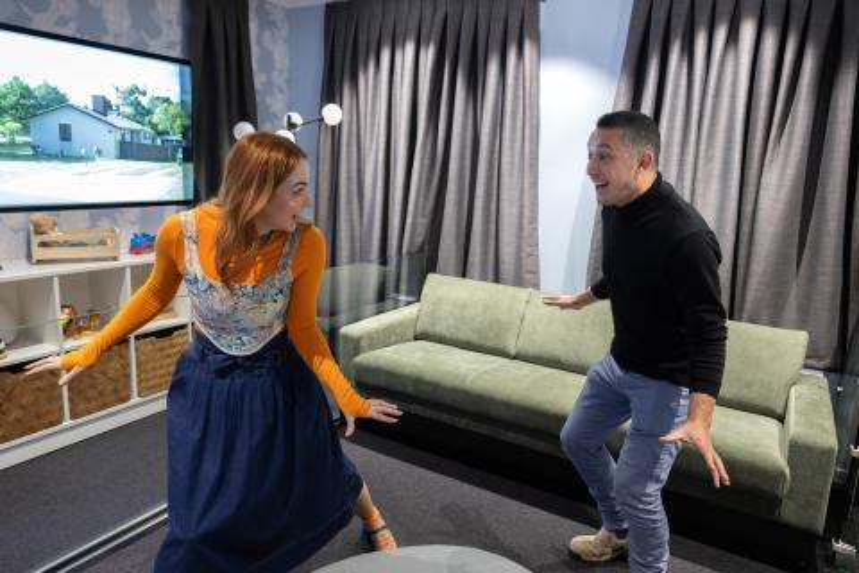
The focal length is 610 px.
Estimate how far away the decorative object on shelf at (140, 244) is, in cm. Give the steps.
Edge pixels: (129, 244), (154, 244)
Physical size ≈ 13.8 cm
Size in the image = 154 − 129 = 25 px
Distance from the camera = focal length × physical size ÷ size in the image = 610 × 13.8 ÷ 25 = 336.7 cm
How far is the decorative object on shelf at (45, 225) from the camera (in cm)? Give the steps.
Edge pixels: (29, 222), (57, 222)
Physical size ≈ 13.6 cm
Size in the image = 57 − 29 = 28 px
Distance from the camera = focal length × physical size ÷ size in the image = 610 × 13.6 ÷ 28 = 296.3 cm
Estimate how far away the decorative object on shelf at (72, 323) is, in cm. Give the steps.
Edge pixels: (69, 304), (73, 338)
Physical size ≈ 16.7 cm
Size in the image = √((73 − 69)² + (338 − 304)²) = 34 px
Distance from the camera = focal length × physical size ÷ size in the image = 610 × 16.7 ÷ 34 = 299.6 cm
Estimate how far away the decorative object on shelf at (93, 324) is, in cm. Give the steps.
Edge pixels: (91, 308), (91, 335)
Physical size ≈ 13.3 cm
Size in the image = 335 − 308 = 27 px
Distance from the camera = focal length × physical size ÷ size in the image = 610 × 13.3 ÷ 27 = 300.5 cm
